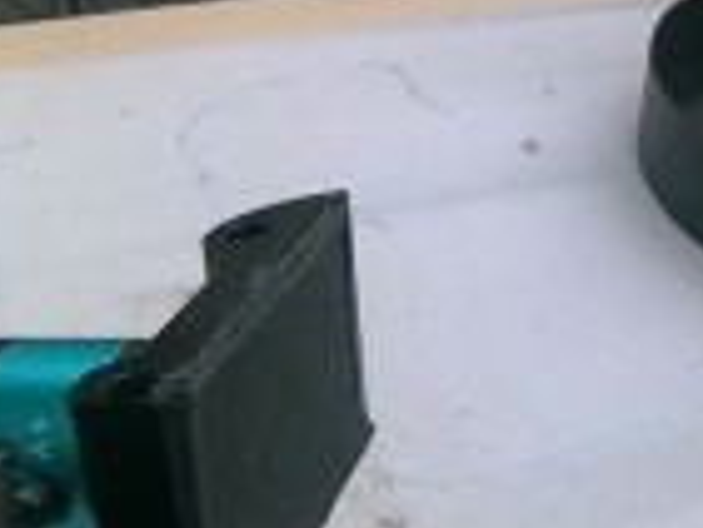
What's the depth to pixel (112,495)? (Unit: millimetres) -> 78 millimetres.
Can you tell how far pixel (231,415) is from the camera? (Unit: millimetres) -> 81 millimetres.
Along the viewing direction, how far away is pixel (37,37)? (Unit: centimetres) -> 38.6 centimetres.
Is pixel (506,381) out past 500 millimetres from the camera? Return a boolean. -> False
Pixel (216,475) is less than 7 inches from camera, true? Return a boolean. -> True
